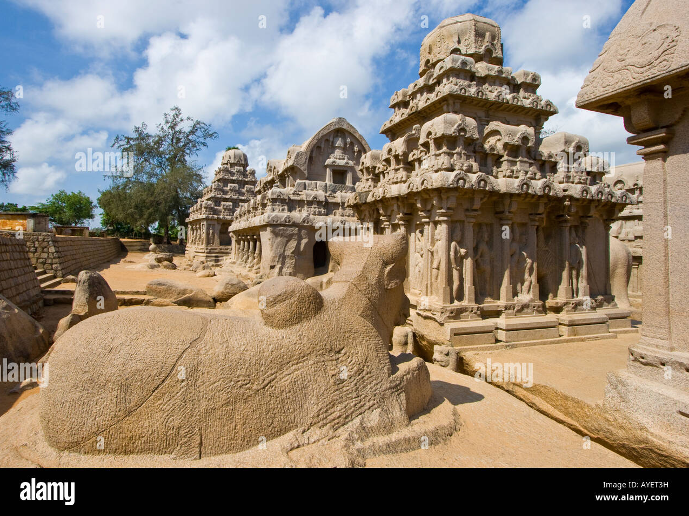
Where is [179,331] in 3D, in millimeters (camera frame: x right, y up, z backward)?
(-1194, -532, -2902)

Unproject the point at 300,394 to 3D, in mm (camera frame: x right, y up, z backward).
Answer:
(-333, -1028, -3017)

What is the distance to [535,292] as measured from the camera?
817 cm

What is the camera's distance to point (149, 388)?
267 cm

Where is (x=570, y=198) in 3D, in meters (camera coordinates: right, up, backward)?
(4.69, 1.24, -8.35)

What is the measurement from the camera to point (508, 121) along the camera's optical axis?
8.92m

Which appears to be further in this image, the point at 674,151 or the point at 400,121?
the point at 400,121

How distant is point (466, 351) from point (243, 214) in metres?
14.5

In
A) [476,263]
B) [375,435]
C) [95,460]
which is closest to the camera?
[95,460]

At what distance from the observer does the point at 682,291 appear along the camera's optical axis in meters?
3.42

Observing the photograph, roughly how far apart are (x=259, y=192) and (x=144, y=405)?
1983 cm

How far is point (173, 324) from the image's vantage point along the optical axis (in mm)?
2956

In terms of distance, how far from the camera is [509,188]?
7588 millimetres

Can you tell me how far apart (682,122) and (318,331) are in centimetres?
361

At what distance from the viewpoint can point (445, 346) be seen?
22.4 feet

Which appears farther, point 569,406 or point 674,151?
point 569,406

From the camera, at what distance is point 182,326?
9.71 ft

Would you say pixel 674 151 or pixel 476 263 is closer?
pixel 674 151

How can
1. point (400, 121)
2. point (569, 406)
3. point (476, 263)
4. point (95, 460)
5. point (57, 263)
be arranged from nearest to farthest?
point (95, 460), point (569, 406), point (476, 263), point (400, 121), point (57, 263)

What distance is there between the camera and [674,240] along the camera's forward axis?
11.4ft

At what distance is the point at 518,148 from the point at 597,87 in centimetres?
450

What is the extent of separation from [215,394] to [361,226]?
8.96m

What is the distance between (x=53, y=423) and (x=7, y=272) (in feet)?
25.8
